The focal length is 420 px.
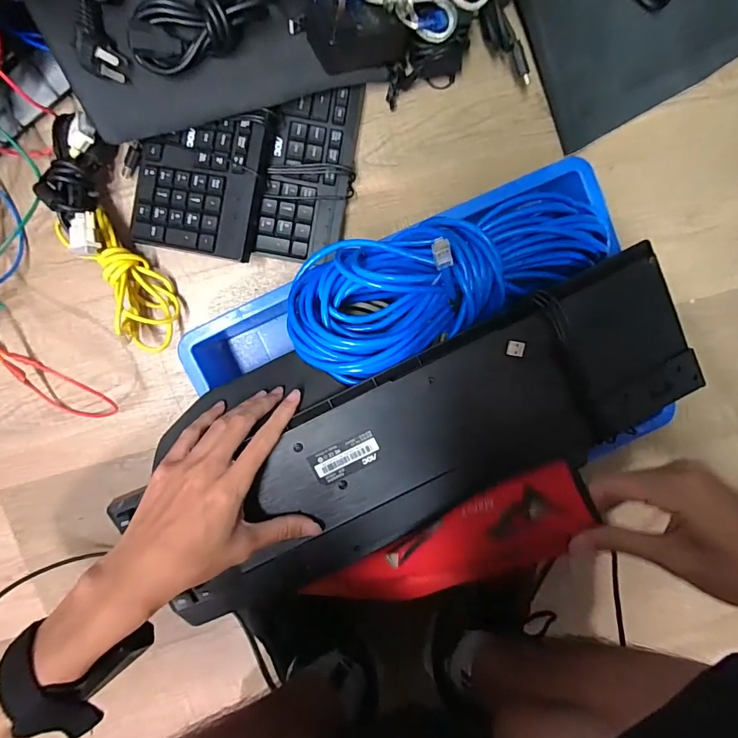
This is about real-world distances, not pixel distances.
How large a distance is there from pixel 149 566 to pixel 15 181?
441 mm

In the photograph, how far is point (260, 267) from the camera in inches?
18.71

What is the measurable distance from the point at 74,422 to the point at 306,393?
0.31 meters

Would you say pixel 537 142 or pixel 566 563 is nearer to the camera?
pixel 537 142

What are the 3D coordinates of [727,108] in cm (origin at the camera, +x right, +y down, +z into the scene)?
(40.9, -29.8, 47.8)

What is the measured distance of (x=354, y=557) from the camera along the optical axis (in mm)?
358

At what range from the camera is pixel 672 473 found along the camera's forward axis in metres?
0.25

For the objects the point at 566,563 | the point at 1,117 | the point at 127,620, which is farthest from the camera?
the point at 566,563

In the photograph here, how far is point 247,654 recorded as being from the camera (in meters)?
0.53

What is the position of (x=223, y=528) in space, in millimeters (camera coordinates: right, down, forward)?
(-106, 116, 304)

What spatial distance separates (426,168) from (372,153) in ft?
0.20

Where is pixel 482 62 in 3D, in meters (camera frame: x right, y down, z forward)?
(0.124, -0.336, 0.458)

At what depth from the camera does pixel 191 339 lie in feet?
1.33

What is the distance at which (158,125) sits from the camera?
1.363 ft

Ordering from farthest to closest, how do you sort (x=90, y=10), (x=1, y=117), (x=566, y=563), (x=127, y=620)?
(x=566, y=563), (x=1, y=117), (x=90, y=10), (x=127, y=620)

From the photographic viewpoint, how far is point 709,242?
49.6 cm

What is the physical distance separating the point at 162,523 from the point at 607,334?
37.8cm

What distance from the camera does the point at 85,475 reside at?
48.8 cm

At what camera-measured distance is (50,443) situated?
0.48m

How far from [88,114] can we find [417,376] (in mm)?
402

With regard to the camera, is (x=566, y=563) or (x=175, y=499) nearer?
(x=175, y=499)

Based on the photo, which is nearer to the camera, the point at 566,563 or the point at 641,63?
the point at 641,63

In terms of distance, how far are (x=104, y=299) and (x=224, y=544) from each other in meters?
0.31
